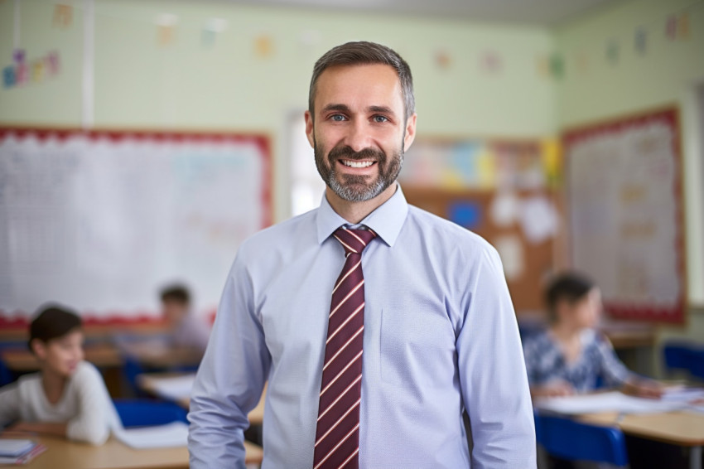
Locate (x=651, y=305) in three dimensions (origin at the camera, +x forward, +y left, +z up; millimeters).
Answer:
(5512, -2134, -505)

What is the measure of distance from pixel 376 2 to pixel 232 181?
171cm

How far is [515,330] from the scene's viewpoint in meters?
1.45

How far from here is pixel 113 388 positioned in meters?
5.54

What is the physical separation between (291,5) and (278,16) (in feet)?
0.44

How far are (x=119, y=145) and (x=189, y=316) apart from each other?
1.38m

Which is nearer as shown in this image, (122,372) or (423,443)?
(423,443)

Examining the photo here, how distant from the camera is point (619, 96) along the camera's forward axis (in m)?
5.80

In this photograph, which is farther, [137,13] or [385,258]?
[137,13]

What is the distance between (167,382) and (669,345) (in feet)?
10.1

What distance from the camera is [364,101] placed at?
147 cm

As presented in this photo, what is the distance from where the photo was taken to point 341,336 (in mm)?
1464

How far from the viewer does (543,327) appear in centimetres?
579

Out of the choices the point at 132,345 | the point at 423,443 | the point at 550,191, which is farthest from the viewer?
the point at 550,191

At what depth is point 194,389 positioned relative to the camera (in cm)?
161

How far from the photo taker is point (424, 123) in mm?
6148

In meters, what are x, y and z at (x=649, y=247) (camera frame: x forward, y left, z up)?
(5.50, -2.12, -0.09)

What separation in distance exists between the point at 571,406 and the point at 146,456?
5.43ft

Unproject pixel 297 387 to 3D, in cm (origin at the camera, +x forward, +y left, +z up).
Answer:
(148, 10, -29)

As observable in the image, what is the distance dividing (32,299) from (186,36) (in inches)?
86.0

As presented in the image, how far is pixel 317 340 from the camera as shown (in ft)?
4.92

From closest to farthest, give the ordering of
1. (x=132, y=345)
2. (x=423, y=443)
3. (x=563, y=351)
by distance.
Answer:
(x=423, y=443), (x=563, y=351), (x=132, y=345)

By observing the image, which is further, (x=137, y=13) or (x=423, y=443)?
(x=137, y=13)
